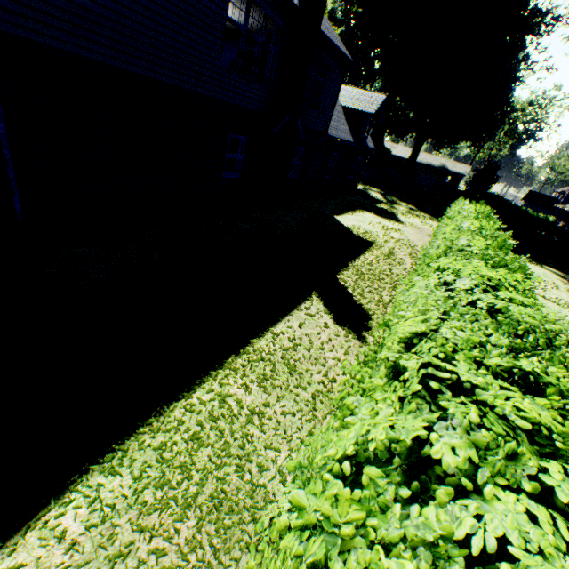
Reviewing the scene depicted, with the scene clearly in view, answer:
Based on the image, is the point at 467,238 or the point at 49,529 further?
the point at 467,238

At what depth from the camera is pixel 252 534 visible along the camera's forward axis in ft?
9.87

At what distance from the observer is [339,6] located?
4266cm

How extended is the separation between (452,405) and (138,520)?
126 inches

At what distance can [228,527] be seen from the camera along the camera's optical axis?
299cm

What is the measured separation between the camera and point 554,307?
1214cm

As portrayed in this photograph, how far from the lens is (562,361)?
327 cm

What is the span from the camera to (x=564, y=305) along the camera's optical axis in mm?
13391

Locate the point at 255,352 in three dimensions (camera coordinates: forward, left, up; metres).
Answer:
(5.17, 0.52, -1.24)

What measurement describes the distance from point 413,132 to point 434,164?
881 centimetres

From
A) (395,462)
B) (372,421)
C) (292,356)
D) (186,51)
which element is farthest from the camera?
(186,51)

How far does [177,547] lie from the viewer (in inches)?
109

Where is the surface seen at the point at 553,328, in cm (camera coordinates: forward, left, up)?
(350, -331, -54)

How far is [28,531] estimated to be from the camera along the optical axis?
2633 mm

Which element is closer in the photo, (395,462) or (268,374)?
(395,462)

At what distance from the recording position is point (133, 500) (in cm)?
299

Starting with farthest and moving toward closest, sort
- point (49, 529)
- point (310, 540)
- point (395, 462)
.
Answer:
1. point (49, 529)
2. point (395, 462)
3. point (310, 540)

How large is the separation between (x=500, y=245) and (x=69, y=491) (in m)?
10.1

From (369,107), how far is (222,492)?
78.3 feet

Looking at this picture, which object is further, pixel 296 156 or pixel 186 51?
pixel 296 156

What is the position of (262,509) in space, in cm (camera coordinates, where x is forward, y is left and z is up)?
(321, 25, -255)

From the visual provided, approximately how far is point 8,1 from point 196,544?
28.4 ft

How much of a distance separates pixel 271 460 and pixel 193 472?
97cm
